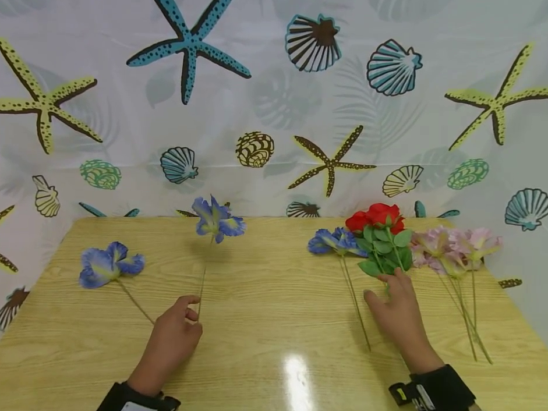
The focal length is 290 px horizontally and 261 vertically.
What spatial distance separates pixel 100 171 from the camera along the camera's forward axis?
2.069 ft

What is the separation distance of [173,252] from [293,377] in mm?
374

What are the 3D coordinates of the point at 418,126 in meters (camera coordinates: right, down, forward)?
(0.292, -0.178, 0.608)

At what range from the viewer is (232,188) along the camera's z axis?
2.316 feet

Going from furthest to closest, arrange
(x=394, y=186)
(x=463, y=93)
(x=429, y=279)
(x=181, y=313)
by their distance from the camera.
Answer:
(x=394, y=186), (x=429, y=279), (x=463, y=93), (x=181, y=313)

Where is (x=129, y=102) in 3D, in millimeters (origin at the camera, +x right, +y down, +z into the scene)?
(-269, -212, 531)

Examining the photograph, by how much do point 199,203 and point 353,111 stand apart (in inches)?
14.12

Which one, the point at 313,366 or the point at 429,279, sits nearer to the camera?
the point at 313,366

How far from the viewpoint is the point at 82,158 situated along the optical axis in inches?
23.76

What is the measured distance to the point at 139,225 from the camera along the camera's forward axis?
28.11 inches

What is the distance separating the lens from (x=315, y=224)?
2.568ft

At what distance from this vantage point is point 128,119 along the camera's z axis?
557 mm

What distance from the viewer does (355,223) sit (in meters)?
0.728

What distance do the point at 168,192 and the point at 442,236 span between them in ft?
2.095

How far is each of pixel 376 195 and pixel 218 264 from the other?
0.428 meters

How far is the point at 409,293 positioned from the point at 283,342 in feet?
0.782

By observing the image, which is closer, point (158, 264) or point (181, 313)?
point (181, 313)

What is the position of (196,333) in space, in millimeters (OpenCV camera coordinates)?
(-124, 225, 458)

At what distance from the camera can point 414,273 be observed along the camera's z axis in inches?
26.45

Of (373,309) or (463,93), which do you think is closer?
(373,309)

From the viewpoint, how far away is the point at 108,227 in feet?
2.301

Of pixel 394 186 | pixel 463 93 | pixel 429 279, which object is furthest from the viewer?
pixel 394 186

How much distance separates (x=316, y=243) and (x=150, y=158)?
1.428 feet
